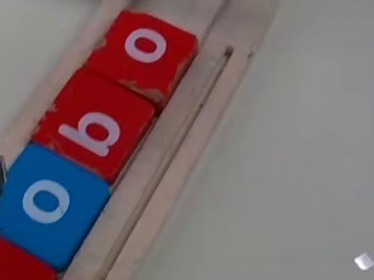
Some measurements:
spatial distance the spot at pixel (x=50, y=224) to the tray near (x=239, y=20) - 104 mm.
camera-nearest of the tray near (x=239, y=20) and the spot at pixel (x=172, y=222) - The spot at pixel (x=172, y=222).
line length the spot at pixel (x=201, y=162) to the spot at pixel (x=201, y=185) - 8 mm.
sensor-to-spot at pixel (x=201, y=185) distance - 186 mm.
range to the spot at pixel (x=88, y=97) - 189 mm.
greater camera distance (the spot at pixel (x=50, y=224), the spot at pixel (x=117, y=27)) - The spot at pixel (x=117, y=27).
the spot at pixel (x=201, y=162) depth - 190 mm.
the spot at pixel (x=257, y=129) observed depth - 196 mm.
